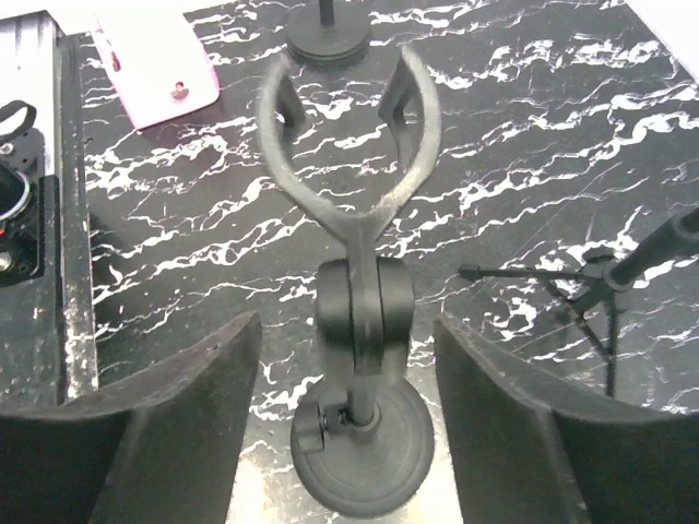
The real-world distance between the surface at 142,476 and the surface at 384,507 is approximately 12.1 inches.
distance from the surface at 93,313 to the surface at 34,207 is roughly 5.9 inches
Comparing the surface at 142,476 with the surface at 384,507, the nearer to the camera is the surface at 142,476.
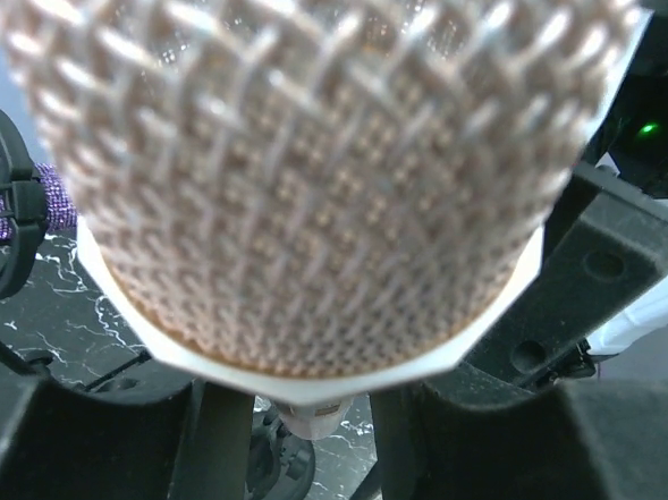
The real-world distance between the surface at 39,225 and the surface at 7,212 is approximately 0.5 inches.
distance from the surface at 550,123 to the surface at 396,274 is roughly 1.0 inches
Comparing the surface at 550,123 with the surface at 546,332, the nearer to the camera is the surface at 550,123.
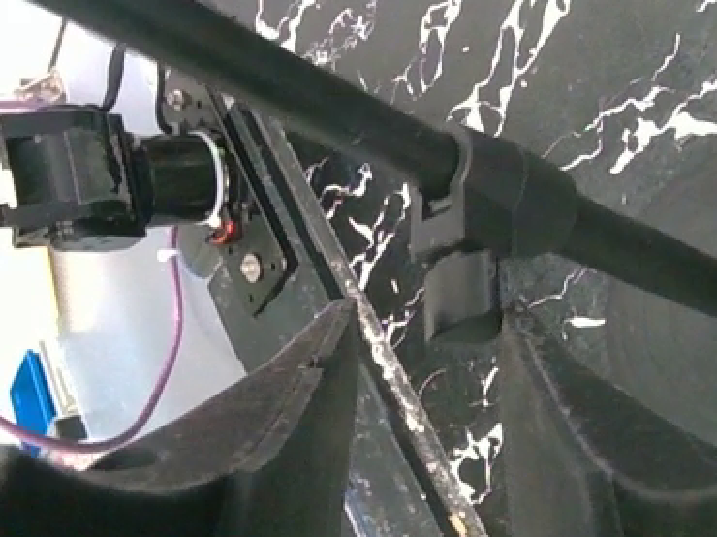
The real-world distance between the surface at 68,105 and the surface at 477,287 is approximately 15.2 inches.
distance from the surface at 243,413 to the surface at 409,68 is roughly 12.4 inches
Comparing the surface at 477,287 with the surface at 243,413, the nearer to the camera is the surface at 243,413.
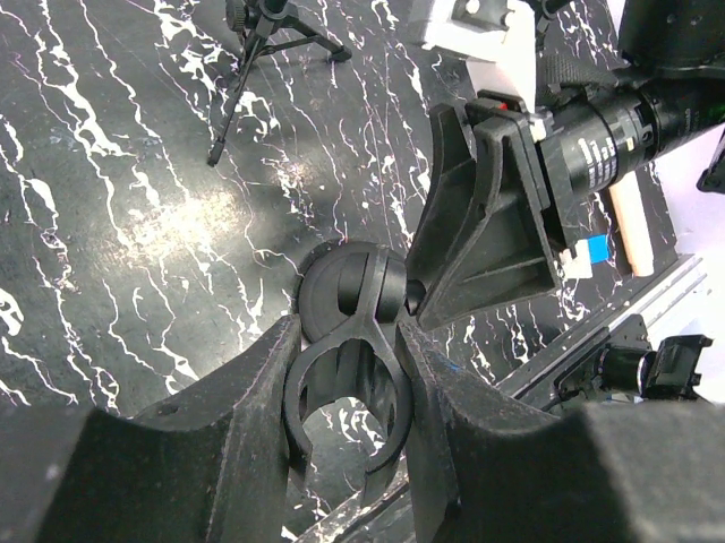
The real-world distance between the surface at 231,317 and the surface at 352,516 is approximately 9.4 inches.
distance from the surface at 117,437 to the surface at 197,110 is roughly 15.7 inches
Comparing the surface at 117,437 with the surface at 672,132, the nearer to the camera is the surface at 117,437.
